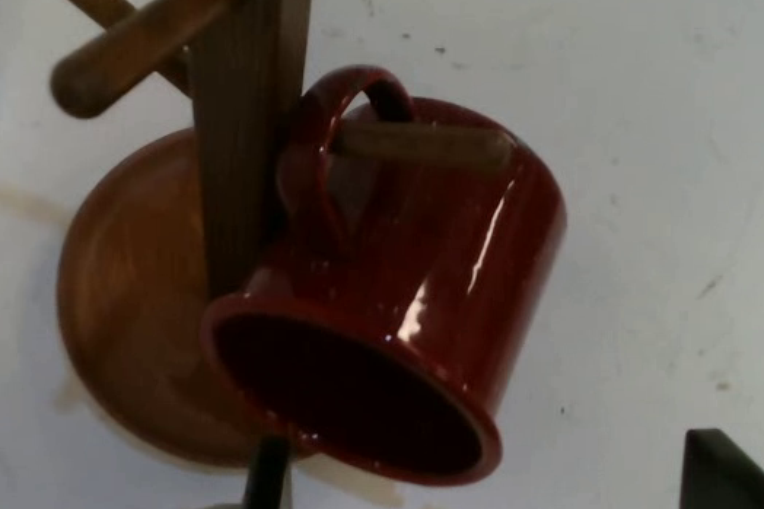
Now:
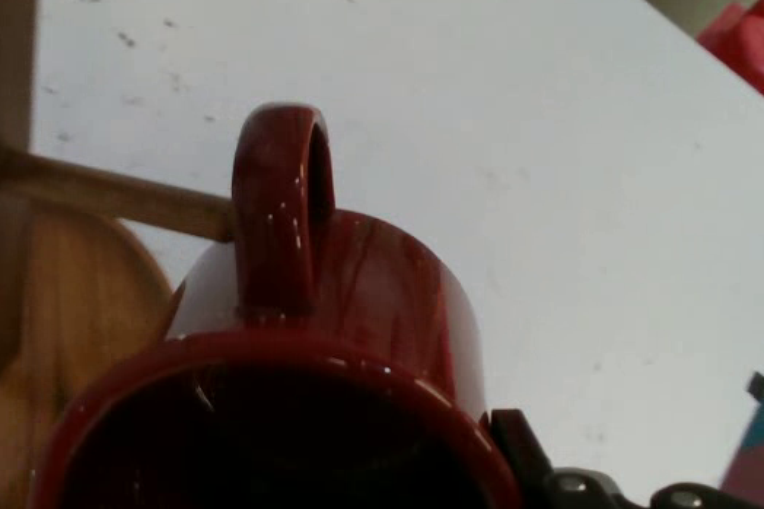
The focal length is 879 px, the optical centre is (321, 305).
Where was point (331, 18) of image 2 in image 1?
out of view
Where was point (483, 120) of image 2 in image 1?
out of view
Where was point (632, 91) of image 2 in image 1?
out of view
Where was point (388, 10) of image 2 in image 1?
out of view
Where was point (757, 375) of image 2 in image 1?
out of view
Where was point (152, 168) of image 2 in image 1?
hidden
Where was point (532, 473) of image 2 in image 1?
on the gripper
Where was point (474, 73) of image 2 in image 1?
out of view
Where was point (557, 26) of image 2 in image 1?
out of view
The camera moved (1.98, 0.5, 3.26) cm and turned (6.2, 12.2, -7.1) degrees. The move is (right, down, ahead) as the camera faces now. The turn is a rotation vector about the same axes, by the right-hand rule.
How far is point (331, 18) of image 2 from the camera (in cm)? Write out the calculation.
Same point in image 1: out of view, so can't triangulate
Estimated depth ≈ 47.2 cm
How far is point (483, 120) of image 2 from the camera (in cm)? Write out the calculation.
Same point in image 1: out of view, so can't triangulate
Estimated depth ≈ 47.1 cm
